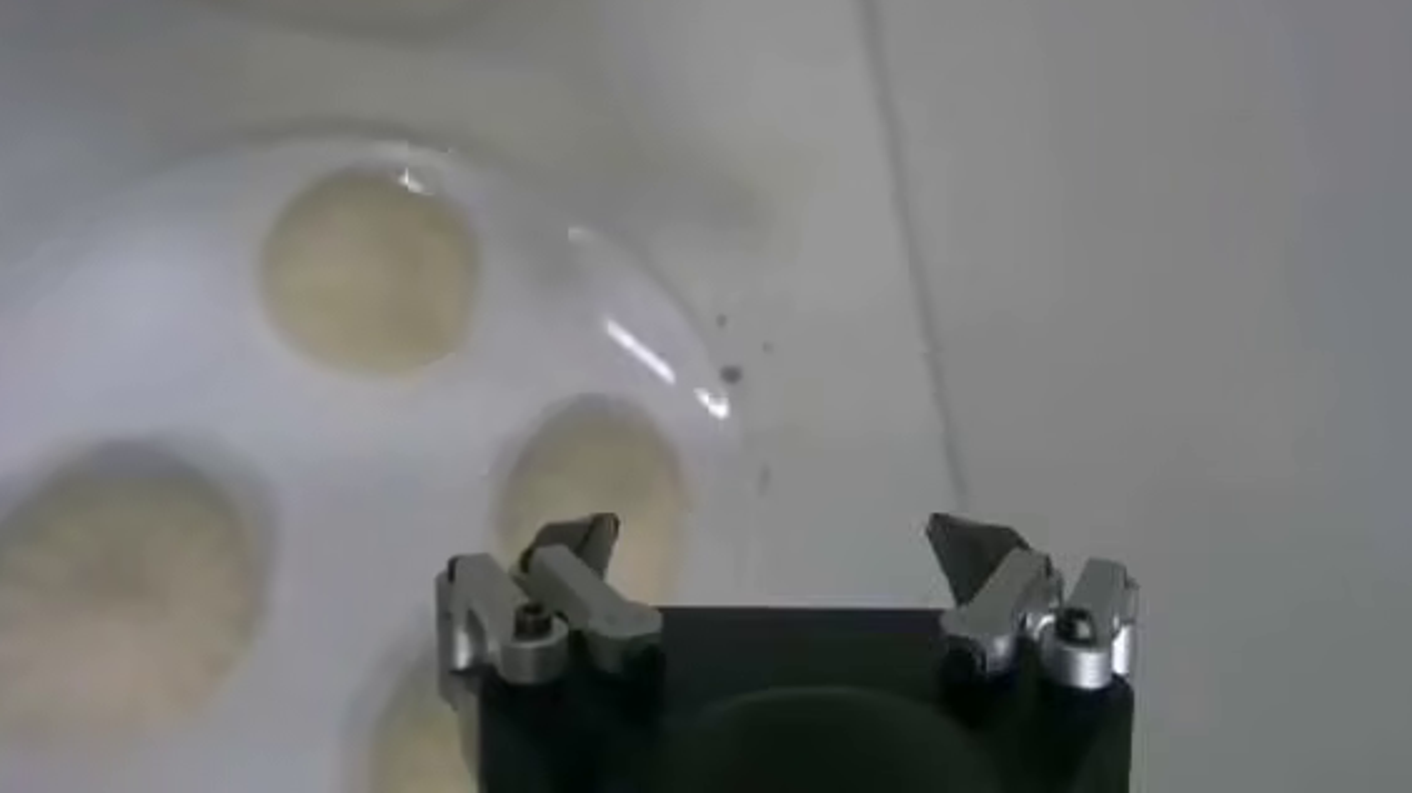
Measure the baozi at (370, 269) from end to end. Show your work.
Actual span ≈ 8.2 cm
Edge pixels: (356, 372), (385, 166)
Apparent span = sqrt((385 - 356)^2 + (372 - 166)^2) = 208 px
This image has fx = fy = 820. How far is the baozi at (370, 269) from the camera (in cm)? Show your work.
Distance from the camera = focal length * actual span / apparent span = 820 * 8.2 / 208 = 32.3 cm
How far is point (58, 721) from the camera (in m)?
0.252
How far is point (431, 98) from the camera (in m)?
0.346
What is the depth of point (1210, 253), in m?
0.365
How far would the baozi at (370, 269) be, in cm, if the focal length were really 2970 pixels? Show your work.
Distance from the camera = focal length * actual span / apparent span = 2970 * 8.2 / 208 = 117.1 cm
